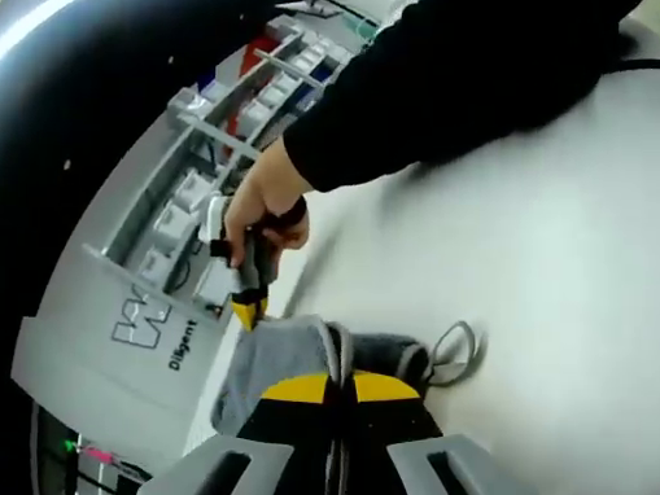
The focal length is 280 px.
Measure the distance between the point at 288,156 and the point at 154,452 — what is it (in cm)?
285.8

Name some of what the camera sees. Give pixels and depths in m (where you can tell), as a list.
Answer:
- towel (291, 362)
- sleeve (459, 70): 0.139 m
- table (589, 264)

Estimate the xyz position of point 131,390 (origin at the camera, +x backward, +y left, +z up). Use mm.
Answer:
(-1779, 1825, -1301)

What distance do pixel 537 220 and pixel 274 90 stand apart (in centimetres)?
337.1

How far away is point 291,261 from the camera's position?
1.730 feet

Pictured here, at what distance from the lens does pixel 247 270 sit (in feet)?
1.14

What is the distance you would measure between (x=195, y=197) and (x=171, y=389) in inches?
69.20

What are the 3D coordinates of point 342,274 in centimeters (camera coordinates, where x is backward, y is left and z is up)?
(-28.2, -1.3, -2.7)

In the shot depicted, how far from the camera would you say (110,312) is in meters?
1.94

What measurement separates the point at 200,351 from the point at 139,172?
1.98 meters

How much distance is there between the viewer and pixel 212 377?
0.78 metres

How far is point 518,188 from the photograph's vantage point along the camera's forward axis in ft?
0.41

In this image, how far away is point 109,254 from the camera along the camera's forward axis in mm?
1659

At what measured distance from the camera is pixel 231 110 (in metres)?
2.95

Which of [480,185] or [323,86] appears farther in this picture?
[323,86]

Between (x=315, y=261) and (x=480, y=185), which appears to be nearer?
(x=480, y=185)

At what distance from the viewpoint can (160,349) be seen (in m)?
2.09

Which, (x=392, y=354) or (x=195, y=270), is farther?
(x=195, y=270)
